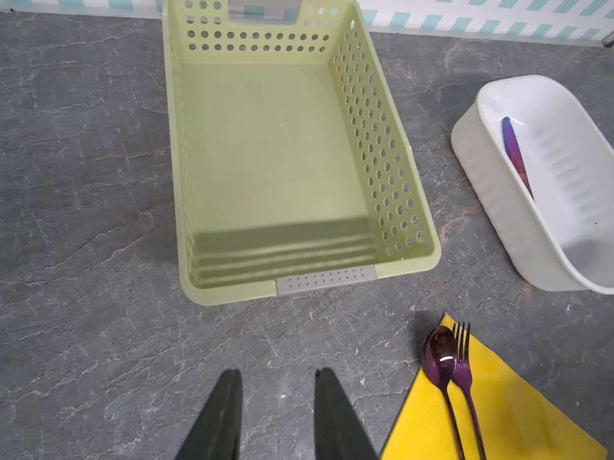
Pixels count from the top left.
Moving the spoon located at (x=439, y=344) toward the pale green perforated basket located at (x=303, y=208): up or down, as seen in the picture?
up

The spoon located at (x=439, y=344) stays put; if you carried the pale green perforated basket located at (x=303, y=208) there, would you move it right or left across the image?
right

